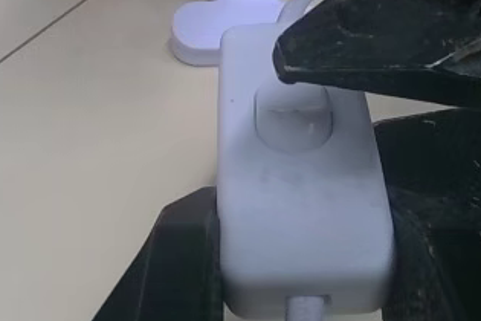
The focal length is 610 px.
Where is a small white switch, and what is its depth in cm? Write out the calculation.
Pixel: (293, 113)
Opposite edges: (255, 115), (332, 115)
Size in the image = 332 − 255 = 77 px
Real size ≈ 1.1 cm
Distance = focal length × real size / size in the image = 610 × 1.1 / 77 = 8.7 cm
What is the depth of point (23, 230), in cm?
20.9
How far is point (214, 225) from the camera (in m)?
0.084
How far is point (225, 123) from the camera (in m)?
0.090
